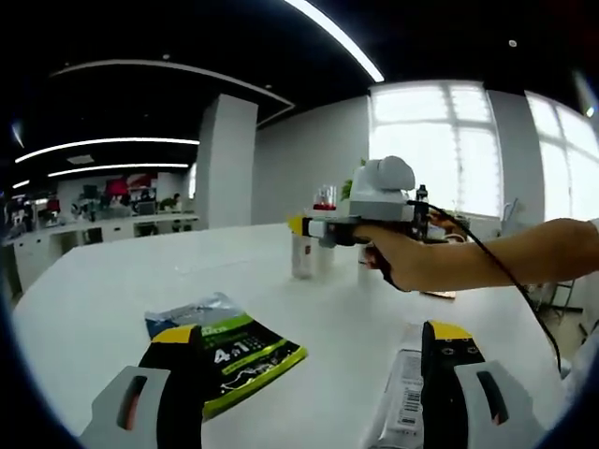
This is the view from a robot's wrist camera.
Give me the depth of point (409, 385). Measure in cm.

8 cm

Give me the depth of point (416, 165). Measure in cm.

192 cm

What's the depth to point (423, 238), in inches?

29 in

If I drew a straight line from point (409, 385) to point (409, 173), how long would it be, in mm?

194 mm

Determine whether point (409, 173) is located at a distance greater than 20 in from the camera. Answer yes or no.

no

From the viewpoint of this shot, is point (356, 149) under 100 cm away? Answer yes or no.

no

